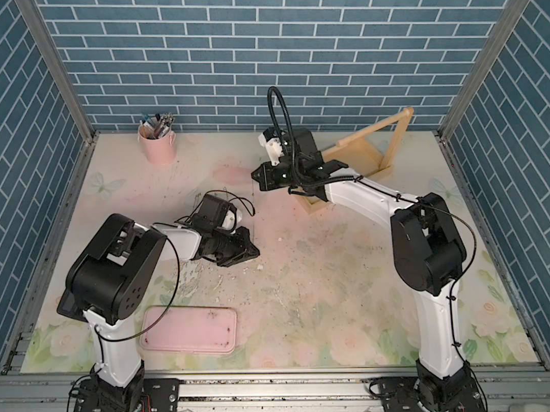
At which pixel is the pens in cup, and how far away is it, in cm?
(159, 125), 102.3 cm
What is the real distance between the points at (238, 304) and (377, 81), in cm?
74.3
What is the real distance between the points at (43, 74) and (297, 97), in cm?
72.4
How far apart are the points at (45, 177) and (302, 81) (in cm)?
77.0
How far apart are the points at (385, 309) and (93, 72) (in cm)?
100.7
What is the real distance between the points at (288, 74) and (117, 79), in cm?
50.6
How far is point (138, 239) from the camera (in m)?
0.566
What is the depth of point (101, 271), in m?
0.515
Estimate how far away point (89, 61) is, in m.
1.063
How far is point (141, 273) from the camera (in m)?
0.512
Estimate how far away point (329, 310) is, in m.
0.872
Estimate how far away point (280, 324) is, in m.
0.852
